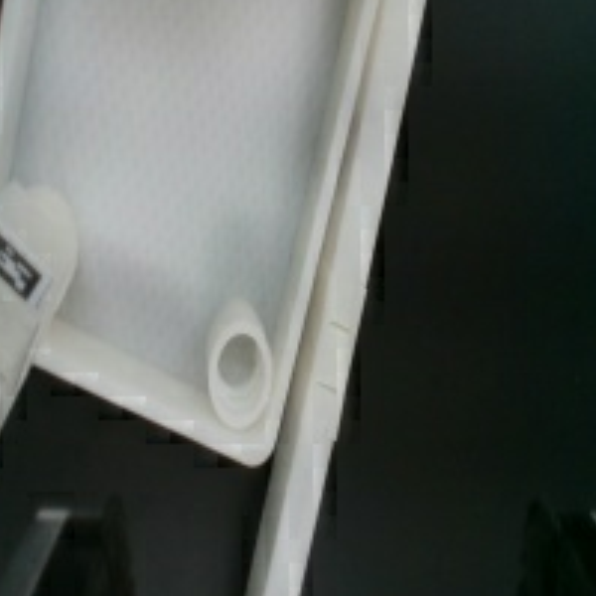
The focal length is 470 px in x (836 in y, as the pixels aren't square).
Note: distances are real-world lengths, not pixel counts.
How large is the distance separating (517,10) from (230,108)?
6.79 inches

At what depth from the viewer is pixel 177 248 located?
0.251 m

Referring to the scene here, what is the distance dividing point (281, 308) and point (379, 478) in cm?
9.7

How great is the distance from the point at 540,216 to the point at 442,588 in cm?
15.6

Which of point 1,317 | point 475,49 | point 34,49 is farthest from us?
point 475,49

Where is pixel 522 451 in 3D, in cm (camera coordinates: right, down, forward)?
(15.6, 6.0, 32.9)

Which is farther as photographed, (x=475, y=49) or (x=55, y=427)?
(x=475, y=49)

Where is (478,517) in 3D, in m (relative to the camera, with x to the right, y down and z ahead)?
(0.125, 0.085, 0.329)

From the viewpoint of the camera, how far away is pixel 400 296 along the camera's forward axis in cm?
29.0

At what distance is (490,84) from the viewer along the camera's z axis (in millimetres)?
283

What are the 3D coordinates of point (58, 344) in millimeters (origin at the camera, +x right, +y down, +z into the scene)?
(-114, 12, 225)

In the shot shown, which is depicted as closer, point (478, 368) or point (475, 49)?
point (475, 49)

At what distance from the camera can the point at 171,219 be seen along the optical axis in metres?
0.248

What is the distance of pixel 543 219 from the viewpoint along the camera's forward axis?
1.003ft

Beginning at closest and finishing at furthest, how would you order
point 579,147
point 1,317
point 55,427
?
1. point 1,317
2. point 55,427
3. point 579,147

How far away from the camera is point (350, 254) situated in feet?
0.805

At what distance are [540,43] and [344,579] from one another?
225 millimetres

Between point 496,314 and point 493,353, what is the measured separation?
1.5 cm

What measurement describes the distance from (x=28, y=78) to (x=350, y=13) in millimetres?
159

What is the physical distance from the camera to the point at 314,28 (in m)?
0.251

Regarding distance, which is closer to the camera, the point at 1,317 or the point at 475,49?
the point at 1,317

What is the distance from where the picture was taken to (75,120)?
0.230 metres

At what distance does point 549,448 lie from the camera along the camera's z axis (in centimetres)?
33.5
